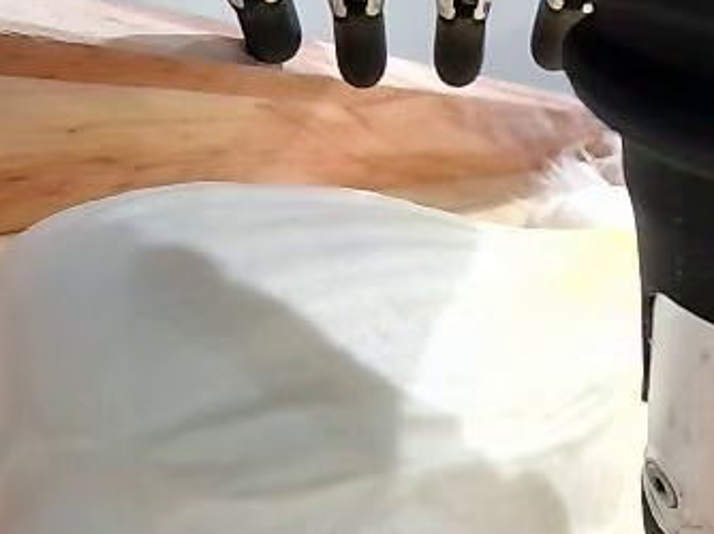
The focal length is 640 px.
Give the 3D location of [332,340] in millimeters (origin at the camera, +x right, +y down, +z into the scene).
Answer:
(-4, 12, 110)

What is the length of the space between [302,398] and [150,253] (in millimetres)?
34

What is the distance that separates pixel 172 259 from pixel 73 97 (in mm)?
49

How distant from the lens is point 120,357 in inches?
3.96

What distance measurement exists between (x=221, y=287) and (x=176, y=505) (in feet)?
0.107

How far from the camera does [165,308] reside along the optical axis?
0.105 metres

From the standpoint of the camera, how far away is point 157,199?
0.371ft

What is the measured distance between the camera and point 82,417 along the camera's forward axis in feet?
0.315

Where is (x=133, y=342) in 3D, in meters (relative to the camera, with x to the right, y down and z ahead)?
(-0.033, 0.011, 0.102)

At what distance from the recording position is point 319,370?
108mm

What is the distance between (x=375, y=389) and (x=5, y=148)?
0.089 m

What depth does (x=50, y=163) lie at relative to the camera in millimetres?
147

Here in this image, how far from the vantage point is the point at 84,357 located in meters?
0.100

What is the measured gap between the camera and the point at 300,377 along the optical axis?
10.6cm

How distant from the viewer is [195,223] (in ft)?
0.367

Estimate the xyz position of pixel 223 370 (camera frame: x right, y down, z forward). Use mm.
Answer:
(-20, 16, 102)
